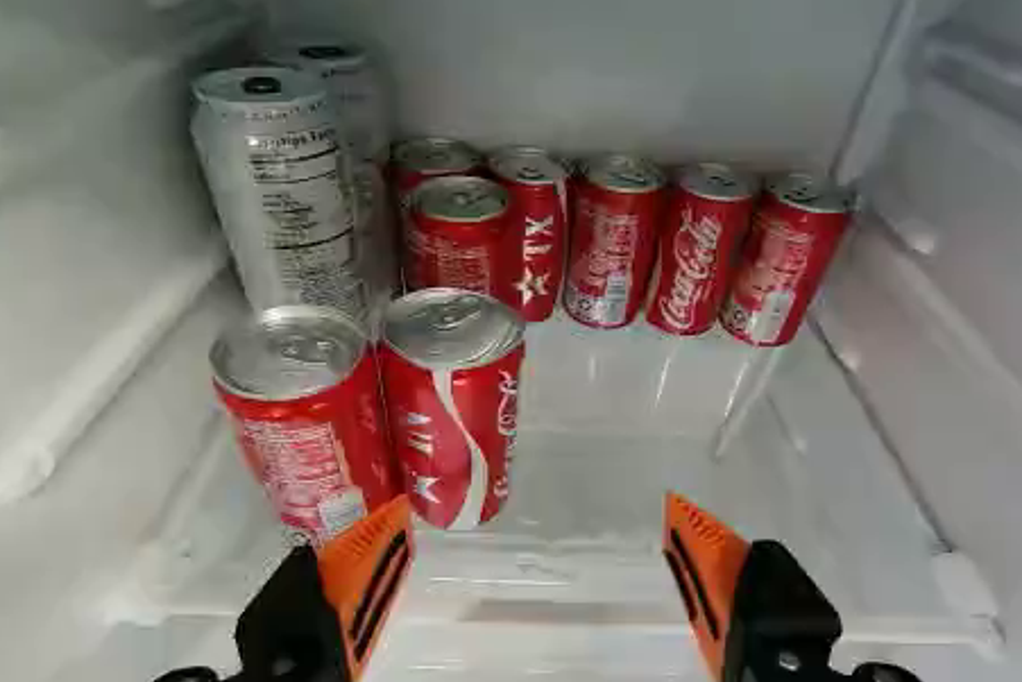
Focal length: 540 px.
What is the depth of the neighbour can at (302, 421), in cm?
19.4
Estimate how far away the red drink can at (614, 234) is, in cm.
34.3
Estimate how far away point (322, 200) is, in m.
0.25
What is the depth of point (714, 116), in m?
0.33
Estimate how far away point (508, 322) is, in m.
0.22
